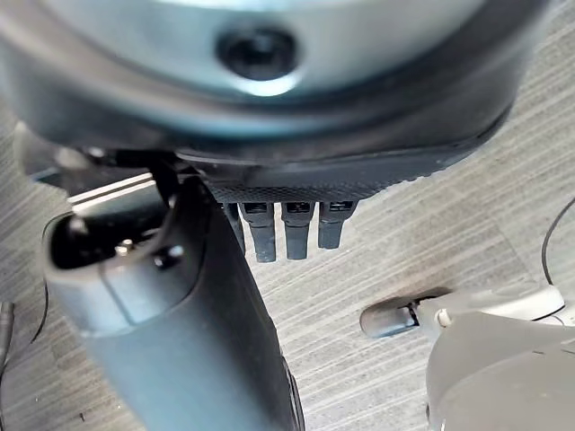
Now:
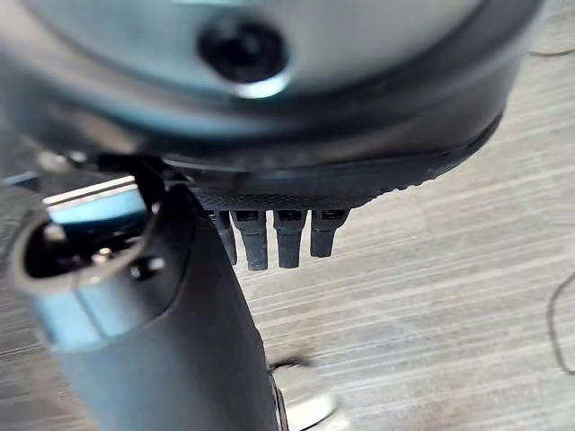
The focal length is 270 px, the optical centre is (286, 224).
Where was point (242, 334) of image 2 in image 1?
on the gripper
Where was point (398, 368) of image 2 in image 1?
[358, 382]
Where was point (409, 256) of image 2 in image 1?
[349, 278]
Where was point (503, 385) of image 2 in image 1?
hidden
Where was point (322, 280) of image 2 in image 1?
[281, 315]
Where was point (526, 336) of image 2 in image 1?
hidden
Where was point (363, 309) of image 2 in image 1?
[320, 335]
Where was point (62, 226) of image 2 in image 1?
moved
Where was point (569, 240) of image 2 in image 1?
[491, 236]
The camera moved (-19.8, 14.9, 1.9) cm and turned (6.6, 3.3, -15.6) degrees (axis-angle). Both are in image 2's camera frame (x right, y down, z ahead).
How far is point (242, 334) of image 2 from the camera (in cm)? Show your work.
In image 1: it moves with the camera, so can't triangulate
Estimated depth ≈ 6.8 cm
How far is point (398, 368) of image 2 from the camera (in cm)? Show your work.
In image 1: (358, 382)
Lens distortion: small
With the camera's turn undone = (358, 382) rotated by (-6.6, -3.3, 15.6) degrees = (294, 438)
Shift in x = 294 - 398 = -104 px
Pixels from centre = 294 - 286 = 8 px
Depth = (focal length × move right - pixels from centre × move ahead) / shift = (270 × (-19.8) - 8 × 1.9) / (-104) = (-5346 - 15.2) / (-104) = -5361.2 / (-104) = 51.5 cm
